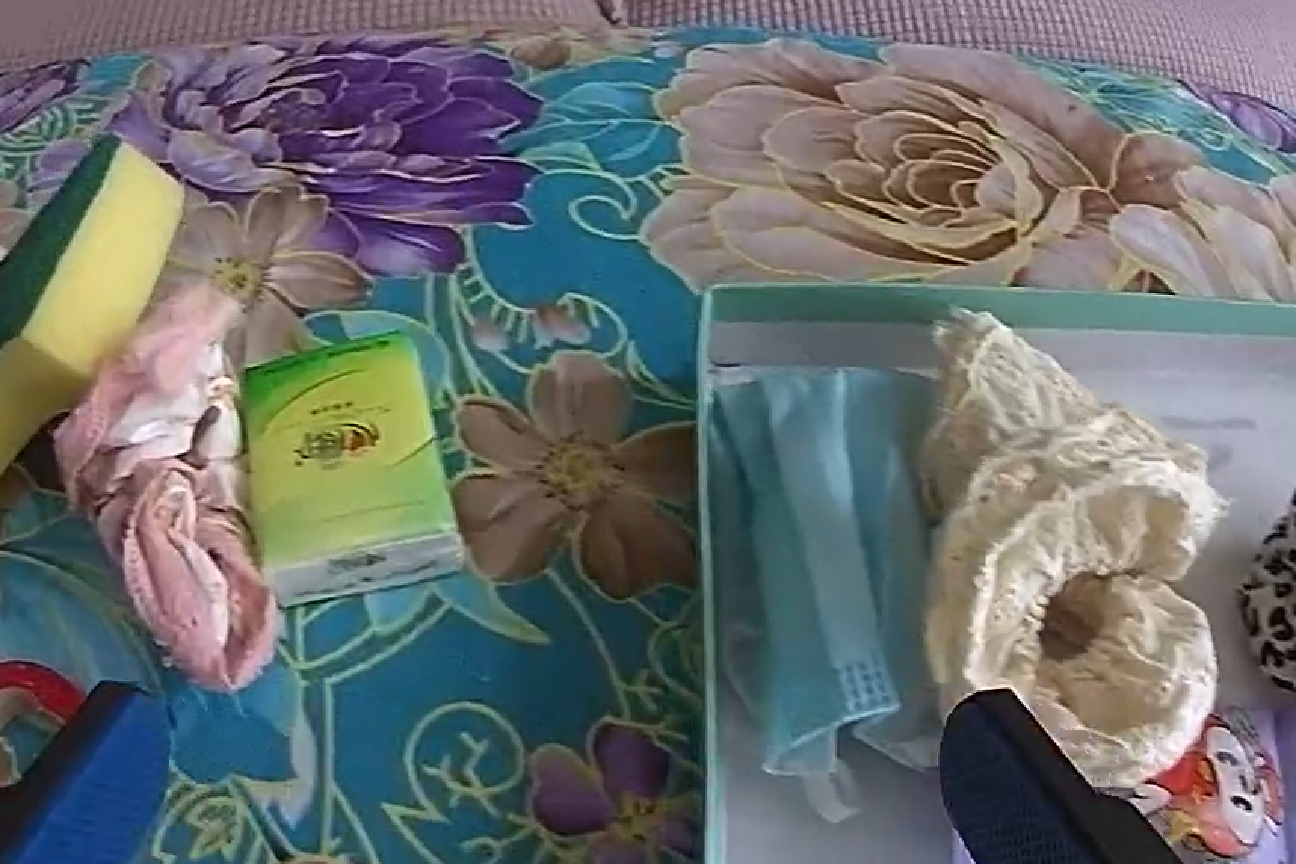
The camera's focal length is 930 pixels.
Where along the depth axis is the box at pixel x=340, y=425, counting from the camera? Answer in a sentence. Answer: That's 0.22 m.
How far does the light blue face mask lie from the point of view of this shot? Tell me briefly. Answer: About 0.18 m from the camera.
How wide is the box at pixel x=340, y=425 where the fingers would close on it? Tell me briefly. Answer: Close to 0.05 m.
